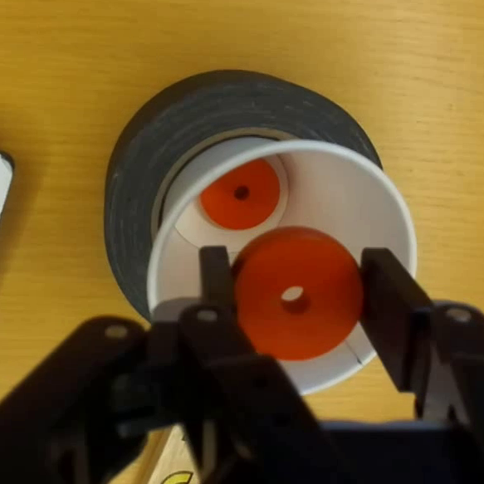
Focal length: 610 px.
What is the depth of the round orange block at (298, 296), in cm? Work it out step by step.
Real size: about 3.7 cm
Edges: (298, 227), (298, 360)
Apparent size = 360 - 227 = 133 px
Depth = focal length * real size / apparent size = 610 * 3.7 / 133 = 17.0 cm
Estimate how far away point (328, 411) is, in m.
0.342
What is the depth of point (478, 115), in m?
0.303
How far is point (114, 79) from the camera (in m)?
0.276
